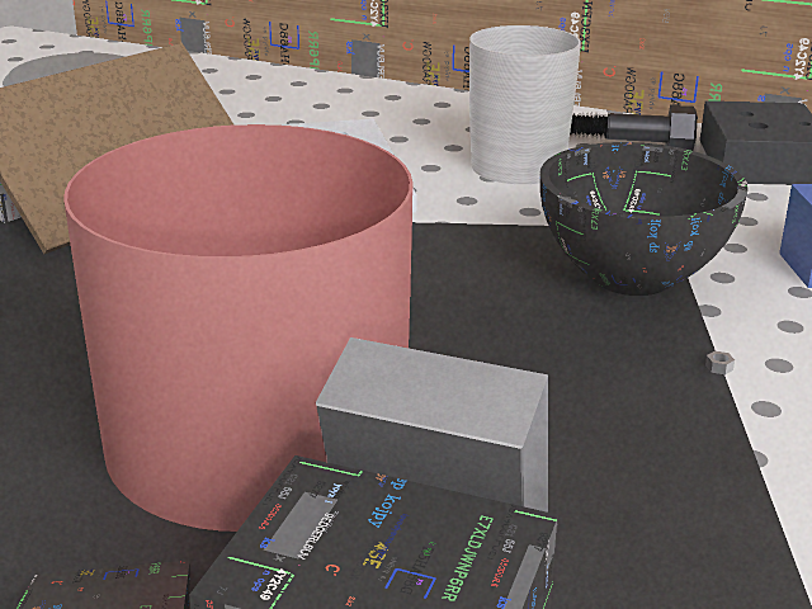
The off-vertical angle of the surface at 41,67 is 90 deg.
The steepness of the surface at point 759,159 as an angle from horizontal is 90 deg.
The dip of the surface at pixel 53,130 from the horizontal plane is 42 deg.
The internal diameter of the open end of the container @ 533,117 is 2.3 inches.
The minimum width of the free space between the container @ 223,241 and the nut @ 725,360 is 5.1 inches.
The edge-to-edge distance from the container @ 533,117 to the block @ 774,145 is 3.3 inches.
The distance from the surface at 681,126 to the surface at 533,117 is 4.1 inches.
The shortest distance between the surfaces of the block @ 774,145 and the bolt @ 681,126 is 0.3 inches.
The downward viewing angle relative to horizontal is 28 deg.
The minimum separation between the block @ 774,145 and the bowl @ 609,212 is 3.7 inches.
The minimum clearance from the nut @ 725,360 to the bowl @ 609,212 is 1.7 inches.
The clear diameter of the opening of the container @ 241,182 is 4.3 inches.
